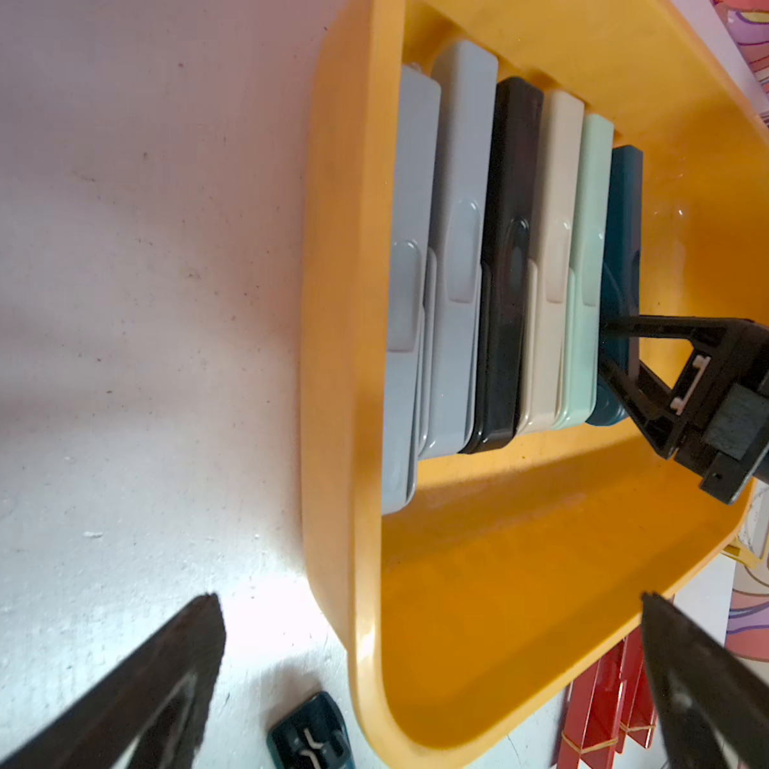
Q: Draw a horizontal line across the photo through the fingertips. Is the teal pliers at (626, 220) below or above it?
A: above
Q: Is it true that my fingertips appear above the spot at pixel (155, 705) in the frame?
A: yes
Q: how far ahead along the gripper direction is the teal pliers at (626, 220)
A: ~18.2 cm
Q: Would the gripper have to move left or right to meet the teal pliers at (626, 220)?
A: right
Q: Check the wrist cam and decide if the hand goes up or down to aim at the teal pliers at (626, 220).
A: up
